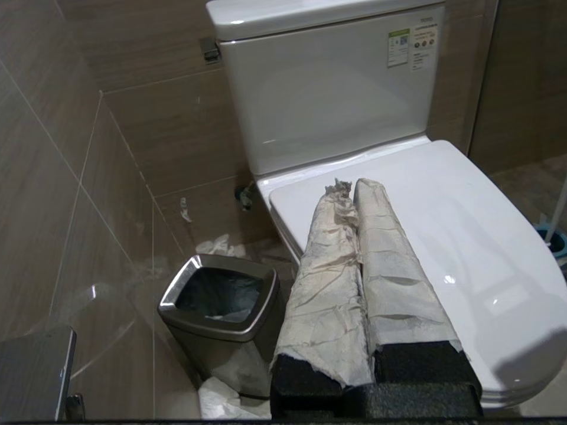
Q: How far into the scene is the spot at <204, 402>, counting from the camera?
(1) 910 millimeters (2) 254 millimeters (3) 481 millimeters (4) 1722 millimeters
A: (1) 910 millimeters
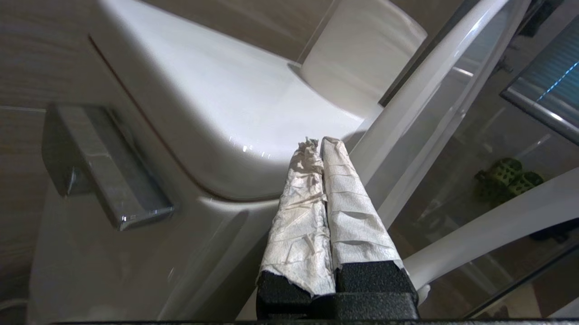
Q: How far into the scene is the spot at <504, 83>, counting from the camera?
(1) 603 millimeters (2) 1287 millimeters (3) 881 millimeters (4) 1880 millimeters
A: (2) 1287 millimeters
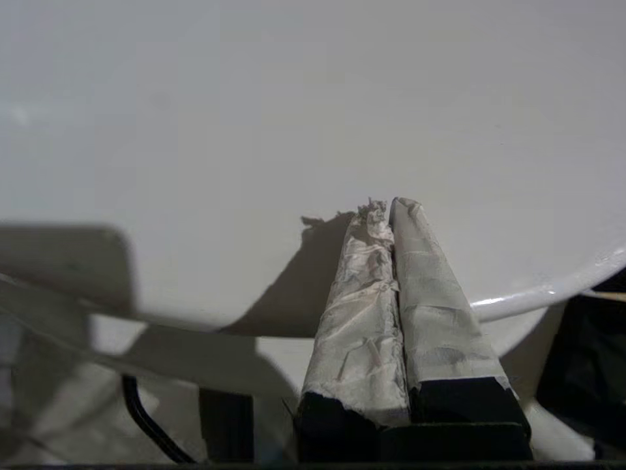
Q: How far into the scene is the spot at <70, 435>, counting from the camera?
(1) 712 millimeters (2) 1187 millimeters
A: (1) 712 millimeters
